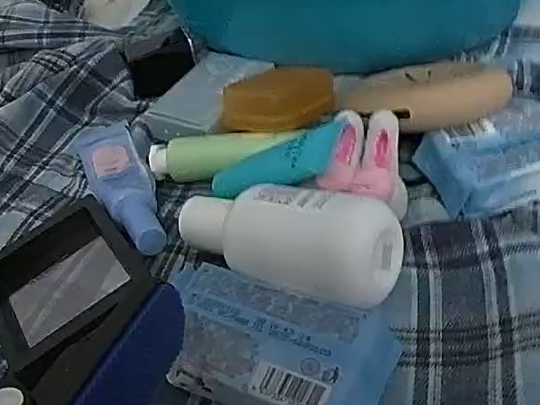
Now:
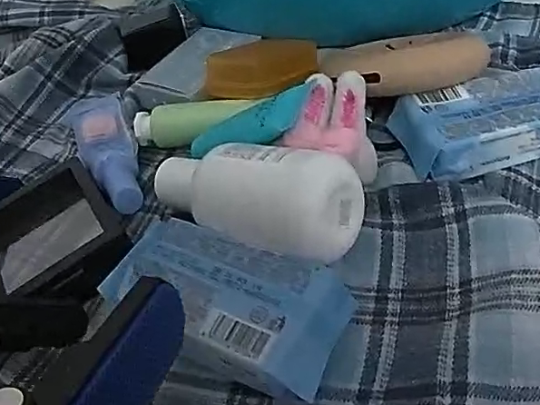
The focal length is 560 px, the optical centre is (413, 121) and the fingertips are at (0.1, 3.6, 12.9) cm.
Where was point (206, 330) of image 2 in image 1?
[256, 384]
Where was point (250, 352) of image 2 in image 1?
out of view
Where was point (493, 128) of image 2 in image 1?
[522, 164]
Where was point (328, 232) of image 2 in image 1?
[372, 277]
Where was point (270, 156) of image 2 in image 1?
[308, 202]
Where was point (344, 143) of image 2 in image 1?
[379, 184]
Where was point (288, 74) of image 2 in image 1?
[307, 106]
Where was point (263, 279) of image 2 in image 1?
[311, 329]
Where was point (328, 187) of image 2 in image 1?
[372, 234]
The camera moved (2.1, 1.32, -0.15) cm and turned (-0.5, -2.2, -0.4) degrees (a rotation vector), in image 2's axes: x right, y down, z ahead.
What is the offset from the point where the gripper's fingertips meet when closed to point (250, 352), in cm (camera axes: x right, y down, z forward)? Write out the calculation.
Match in image 1: out of view, so can't triangulate
Depth: about 14.5 cm
Right of the camera: about -4.7 cm
Down from the camera: about 6.6 cm
Offset = (right, down, depth) - fingertips = (-4.7, 6.6, 14.5) - (0.1, 3.6, 12.9) = (-4.8, 3.0, 1.6) cm
Between the fingers? no
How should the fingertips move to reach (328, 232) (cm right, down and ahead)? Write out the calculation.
Match in image 1: (372, 277)
Lens distortion: small
Corrected for the turn = (372, 277) rotated by (0.5, 2.2, 0.4) degrees = (393, 271)
Disparity in x = 393 - 328 = 65 px
Pixels from centre = 393 - 413 = -20 px
Depth = (focal length * move right - pixels from centre * move ahead) / disparity = (560 * 2.1 - (-20) * (-0.15)) / 65 = (1176 - 3) / 65 = 1173 / 65 = 18.0 cm
Right of the camera = (x - centre x) * depth / focal length = (328 - 413) * 18.0 / 560 = -2.7 cm
Down from the camera = (y - centre y) * depth / focal length = (232 - 121) * 18.0 / 560 = 3.6 cm
Offset = (right, down, depth) - fingertips = (-2.7, 3.6, 18.0) - (0.1, 3.6, 12.9) = (-2.8, 0.0, 5.1) cm
Between the fingers? no
